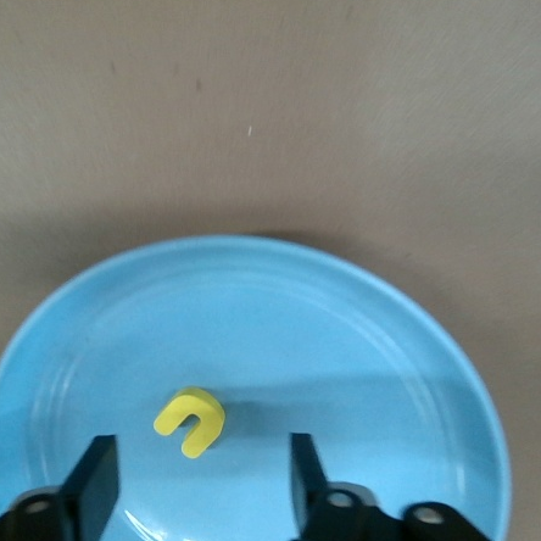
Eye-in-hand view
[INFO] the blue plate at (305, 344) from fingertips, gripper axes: right: 0.037m / up: 0.036m / forward: 0.017m
